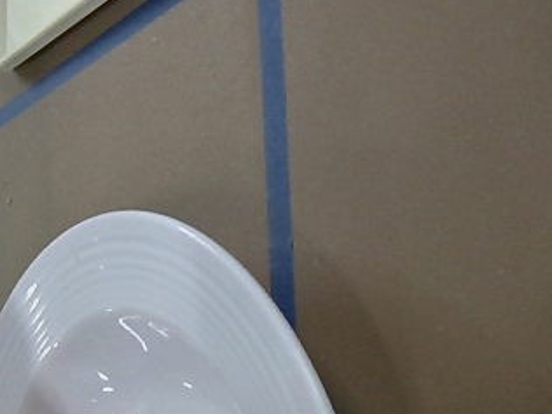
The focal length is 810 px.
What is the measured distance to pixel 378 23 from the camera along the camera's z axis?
22.1 centimetres

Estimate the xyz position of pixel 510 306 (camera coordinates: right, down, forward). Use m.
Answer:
(0.052, 0.022, 0.180)

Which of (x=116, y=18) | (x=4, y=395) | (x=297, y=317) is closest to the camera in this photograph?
(x=297, y=317)

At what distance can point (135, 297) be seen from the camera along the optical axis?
23.6 cm

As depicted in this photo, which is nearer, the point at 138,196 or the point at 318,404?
the point at 318,404

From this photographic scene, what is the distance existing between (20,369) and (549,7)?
0.21m

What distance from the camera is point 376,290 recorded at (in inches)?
8.22

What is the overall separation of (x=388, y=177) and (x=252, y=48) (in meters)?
0.07

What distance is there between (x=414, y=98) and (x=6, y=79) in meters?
0.26

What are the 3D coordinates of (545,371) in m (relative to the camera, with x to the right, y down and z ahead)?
(0.057, 0.035, 0.172)

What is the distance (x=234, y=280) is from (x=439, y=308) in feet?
0.16

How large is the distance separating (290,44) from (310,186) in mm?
45

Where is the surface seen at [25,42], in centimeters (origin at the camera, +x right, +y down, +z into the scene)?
(-11.1, -7.3, 35.8)

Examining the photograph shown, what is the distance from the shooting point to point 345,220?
8.67 inches

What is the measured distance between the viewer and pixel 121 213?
0.24 metres

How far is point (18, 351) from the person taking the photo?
0.937ft

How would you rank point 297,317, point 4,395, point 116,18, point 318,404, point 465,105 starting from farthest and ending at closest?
point 116,18, point 4,395, point 297,317, point 465,105, point 318,404

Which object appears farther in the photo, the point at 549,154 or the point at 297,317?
the point at 297,317

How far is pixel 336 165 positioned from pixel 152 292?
63mm

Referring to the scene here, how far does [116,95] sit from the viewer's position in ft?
1.05

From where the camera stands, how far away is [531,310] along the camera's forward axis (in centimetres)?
17.7

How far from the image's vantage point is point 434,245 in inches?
7.79
